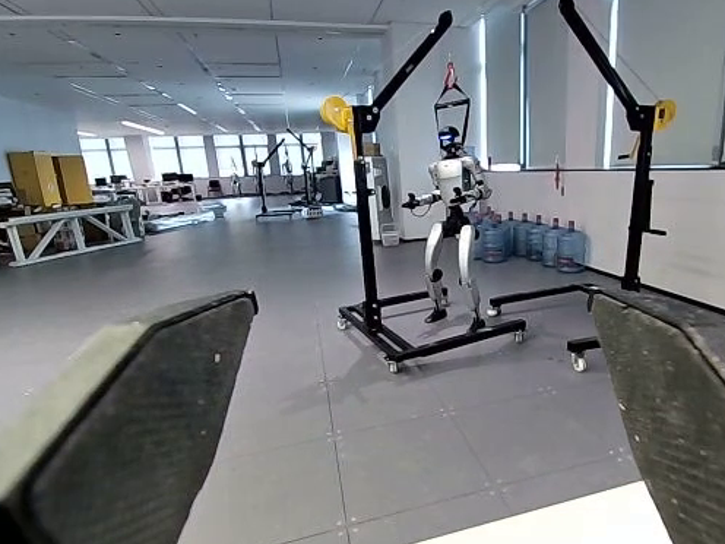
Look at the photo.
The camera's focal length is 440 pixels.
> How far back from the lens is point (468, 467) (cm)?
156.0 centimeters.
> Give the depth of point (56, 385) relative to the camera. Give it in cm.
6.8 centimeters.
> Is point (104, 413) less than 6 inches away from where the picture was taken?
Yes.
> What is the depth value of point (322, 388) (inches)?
88.2 inches.
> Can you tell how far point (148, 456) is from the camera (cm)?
7.4 centimeters.
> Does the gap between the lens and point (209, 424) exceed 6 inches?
No.
